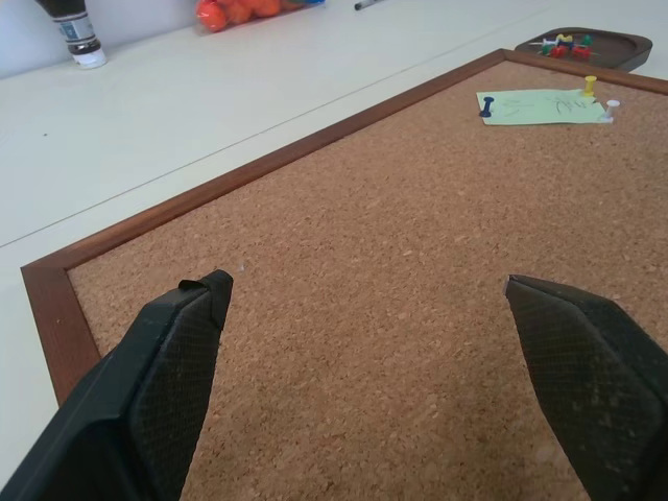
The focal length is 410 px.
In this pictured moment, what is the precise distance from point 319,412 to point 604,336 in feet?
0.296

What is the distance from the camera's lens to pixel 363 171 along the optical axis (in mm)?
237

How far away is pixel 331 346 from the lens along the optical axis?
151mm

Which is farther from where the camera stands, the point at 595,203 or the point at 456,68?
the point at 456,68

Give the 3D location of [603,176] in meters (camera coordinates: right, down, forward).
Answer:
(0.138, -0.040, 0.209)

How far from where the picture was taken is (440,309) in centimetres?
15.8

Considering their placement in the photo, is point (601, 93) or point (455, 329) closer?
point (455, 329)

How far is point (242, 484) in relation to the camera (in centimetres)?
11.9

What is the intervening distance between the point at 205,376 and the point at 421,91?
285 millimetres

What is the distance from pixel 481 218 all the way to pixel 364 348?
0.296 ft

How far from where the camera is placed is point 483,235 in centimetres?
18.6

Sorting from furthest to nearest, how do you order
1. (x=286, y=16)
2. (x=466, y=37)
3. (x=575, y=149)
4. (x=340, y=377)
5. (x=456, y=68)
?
(x=286, y=16), (x=466, y=37), (x=456, y=68), (x=575, y=149), (x=340, y=377)

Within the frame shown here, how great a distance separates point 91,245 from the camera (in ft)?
0.686

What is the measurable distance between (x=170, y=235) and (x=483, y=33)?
398 millimetres

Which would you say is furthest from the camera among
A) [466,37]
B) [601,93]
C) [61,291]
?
[466,37]

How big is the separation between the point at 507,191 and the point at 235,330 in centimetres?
14.8

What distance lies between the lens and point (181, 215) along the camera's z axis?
0.736 feet

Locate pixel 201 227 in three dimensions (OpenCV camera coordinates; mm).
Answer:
(-69, -14, 215)

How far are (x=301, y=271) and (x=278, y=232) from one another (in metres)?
0.032

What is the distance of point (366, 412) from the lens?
0.427 feet

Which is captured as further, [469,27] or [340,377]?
[469,27]

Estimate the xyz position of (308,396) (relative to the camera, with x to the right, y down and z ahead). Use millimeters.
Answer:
(-8, 47, 137)

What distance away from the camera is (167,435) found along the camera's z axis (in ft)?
0.216
